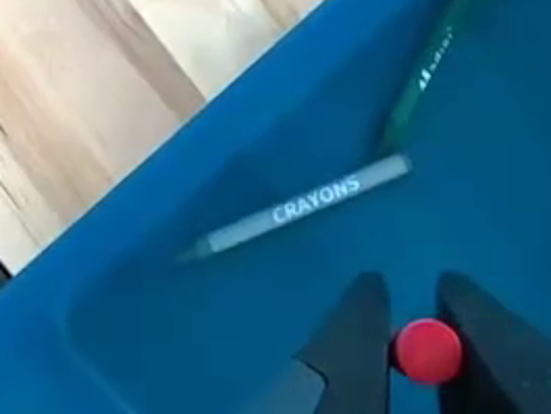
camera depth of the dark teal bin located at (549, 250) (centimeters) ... 24
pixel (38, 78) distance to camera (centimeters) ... 25
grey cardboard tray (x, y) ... Can't see any grey cardboard tray
